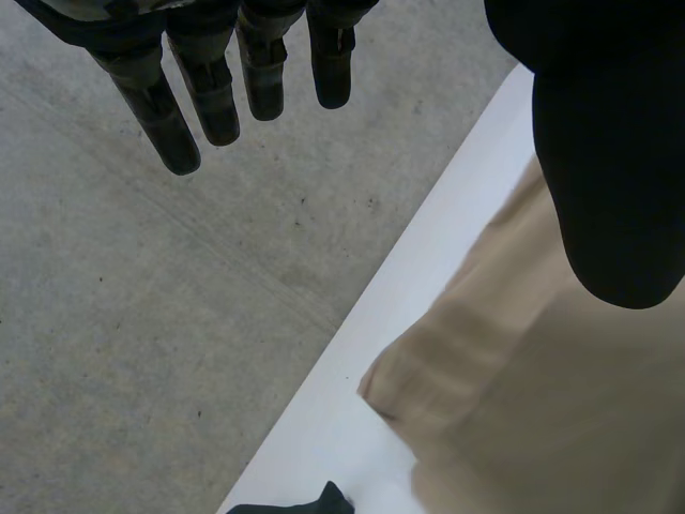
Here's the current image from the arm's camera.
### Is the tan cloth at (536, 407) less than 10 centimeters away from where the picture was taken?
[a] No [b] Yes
a

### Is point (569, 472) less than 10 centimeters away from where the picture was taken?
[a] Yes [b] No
b

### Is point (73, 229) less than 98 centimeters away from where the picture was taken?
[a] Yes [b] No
a

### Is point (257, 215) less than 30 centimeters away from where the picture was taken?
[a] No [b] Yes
a

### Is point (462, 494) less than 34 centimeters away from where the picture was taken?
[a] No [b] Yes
b

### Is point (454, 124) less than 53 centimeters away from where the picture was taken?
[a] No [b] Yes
a

